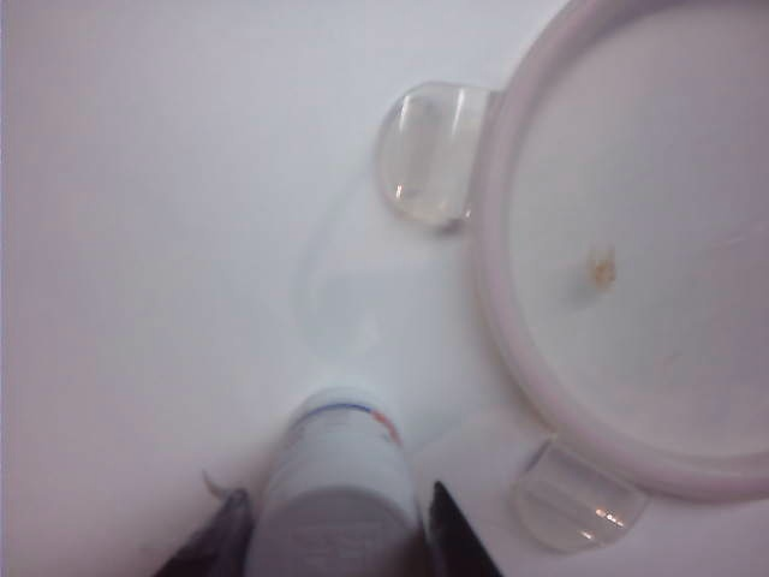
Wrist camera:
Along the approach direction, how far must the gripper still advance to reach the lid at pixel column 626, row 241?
7.9cm.
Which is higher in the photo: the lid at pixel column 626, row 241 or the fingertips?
The lid at pixel column 626, row 241.
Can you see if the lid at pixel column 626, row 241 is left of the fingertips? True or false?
False.
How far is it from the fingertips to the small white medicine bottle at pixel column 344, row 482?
0.4cm.
